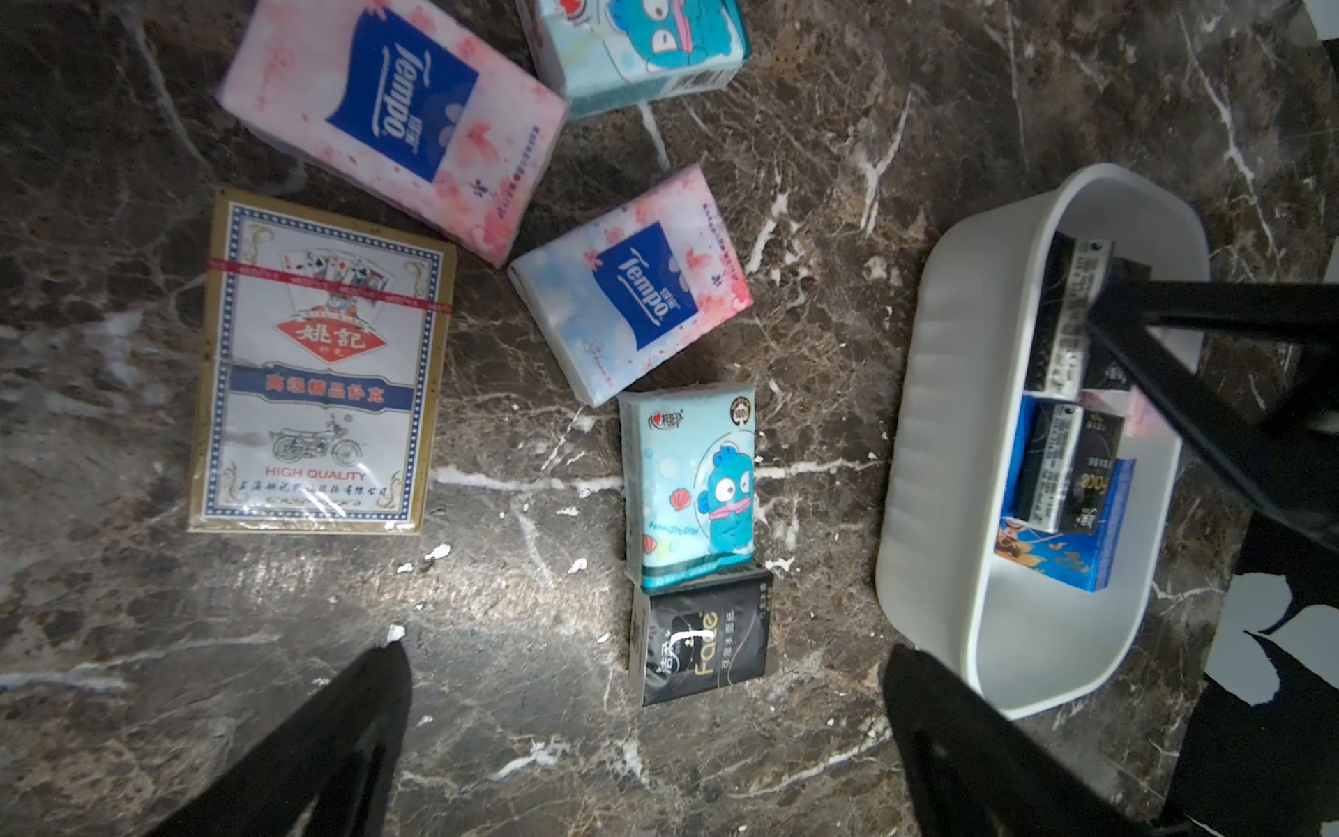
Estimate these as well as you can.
**Question:** Could you work out the distance between the blue pack seen at (1065,552) and the storage box seen at (935,434)?
(A) 7.3 inches
(B) 5.1 inches
**Answer:** B

**Question:** What is the real-world size of the card box seen at (319,363) at its longest?
(A) 0.8 inches
(B) 1.6 inches
(C) 0.4 inches
(D) 3.4 inches
**Answer:** D

**Question:** Can you tell me whether the storage box seen at (935,434) or the blue pack seen at (1065,552) is closer to the camera?
(A) the blue pack
(B) the storage box
**Answer:** B

**Question:** distance from camera to the card box seen at (319,363)?
(A) 5.3 inches
(B) 21.5 inches
(C) 10.7 inches
**Answer:** A

